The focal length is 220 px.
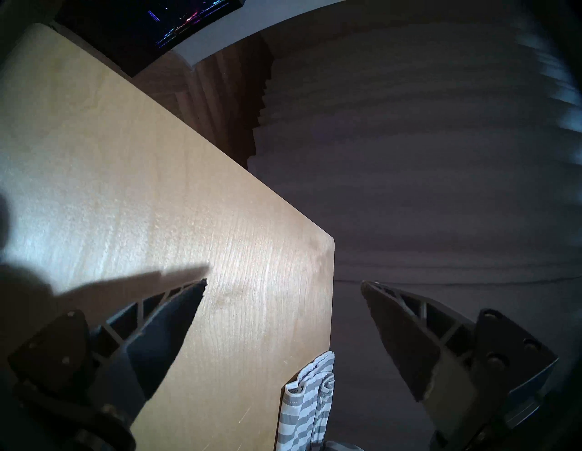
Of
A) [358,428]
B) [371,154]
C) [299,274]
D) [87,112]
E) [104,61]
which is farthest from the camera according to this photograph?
[371,154]

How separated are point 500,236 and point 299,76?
5.173 feet

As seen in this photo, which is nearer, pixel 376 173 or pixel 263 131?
pixel 376 173

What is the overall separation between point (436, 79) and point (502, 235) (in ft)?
3.021

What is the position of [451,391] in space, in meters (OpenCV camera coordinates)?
(0.046, 0.047, 0.050)

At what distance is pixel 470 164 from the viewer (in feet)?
2.980

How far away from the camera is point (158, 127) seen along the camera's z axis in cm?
14.1

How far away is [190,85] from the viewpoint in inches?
42.33

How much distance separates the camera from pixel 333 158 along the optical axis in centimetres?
122.6

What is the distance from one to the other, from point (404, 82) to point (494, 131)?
56.7cm

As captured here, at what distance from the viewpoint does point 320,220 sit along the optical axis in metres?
1.156

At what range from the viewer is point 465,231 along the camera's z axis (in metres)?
0.857

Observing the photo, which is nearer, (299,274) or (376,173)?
(299,274)

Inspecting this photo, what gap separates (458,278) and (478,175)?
1.574 ft

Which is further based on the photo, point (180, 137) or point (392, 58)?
point (392, 58)

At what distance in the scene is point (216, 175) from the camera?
7.54 inches

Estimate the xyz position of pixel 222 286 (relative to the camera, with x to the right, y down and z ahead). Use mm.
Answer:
(-57, 56, 194)

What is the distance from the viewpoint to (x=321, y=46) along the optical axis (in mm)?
1528

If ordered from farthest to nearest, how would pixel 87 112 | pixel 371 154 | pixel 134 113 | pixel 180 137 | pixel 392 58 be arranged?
pixel 392 58
pixel 371 154
pixel 180 137
pixel 134 113
pixel 87 112

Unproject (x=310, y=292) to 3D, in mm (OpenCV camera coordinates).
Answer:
(42, 121, 387)

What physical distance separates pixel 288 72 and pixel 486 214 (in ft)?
5.239

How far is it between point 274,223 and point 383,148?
3.470ft

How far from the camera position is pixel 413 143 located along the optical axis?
104.8 centimetres
